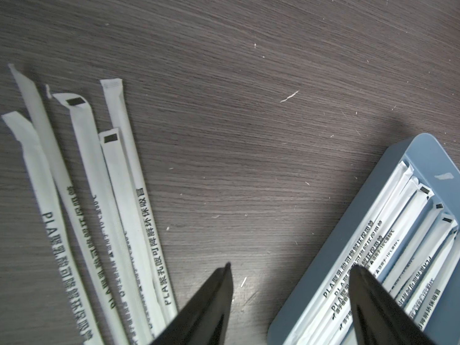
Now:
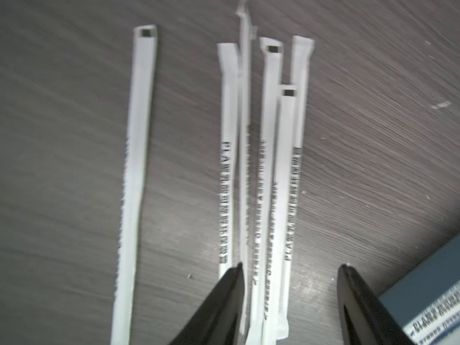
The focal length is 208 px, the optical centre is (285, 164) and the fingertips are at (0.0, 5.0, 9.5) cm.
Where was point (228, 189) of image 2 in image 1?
[66, 261]
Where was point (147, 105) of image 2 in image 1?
out of view
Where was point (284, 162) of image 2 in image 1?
[128, 209]
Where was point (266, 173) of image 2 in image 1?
[110, 227]
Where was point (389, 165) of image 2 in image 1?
[254, 168]
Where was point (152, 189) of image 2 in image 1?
out of view
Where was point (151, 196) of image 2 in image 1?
out of view
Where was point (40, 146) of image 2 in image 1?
out of view
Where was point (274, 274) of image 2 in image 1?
[156, 325]
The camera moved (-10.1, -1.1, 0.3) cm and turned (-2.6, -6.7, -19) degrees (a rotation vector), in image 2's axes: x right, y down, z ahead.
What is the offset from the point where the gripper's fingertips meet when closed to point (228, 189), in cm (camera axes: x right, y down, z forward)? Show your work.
In image 1: (66, 261)
Lens distortion: small
With the camera's turn undone = (66, 261) rotated by (2.6, 6.7, 19) degrees = (99, 177)
Disparity in x = 99 - 228 = -129 px
Pixels from centre = 99 - 285 = -186 px
Depth = (focal length * move right - pixels from centre * move ahead) / disparity = (208 * (-10.1) - (-186) * 0.3) / (-129) = (-2100.8 - (-55.8)) / (-129) = -2045 / (-129) = 15.9 cm
Right of the camera = (x - centre x) * depth / focal length = (228 - 285) * 15.9 / 208 = -4.4 cm
Down from the camera = (y - centre y) * depth / focal length = (189 - 164) * 15.9 / 208 = 1.9 cm
Offset = (right, down, depth) - fingertips = (-4.4, 1.9, 15.9) - (0.0, 5.0, 9.5) = (-4.4, -3.1, 6.4) cm
Would the fingertips close on that exact spot? no
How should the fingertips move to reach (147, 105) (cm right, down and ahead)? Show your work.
In image 1: out of view, so can't triangulate
Estimated depth ≈ 14.6 cm
Right of the camera ≈ -9.7 cm
Down from the camera ≈ -3.9 cm
Offset = (right, down, depth) - fingertips = (-9.7, -3.9, 14.6) - (0.0, 5.0, 9.5) = (-9.7, -8.9, 5.1) cm
Would the fingertips close on that exact spot? no
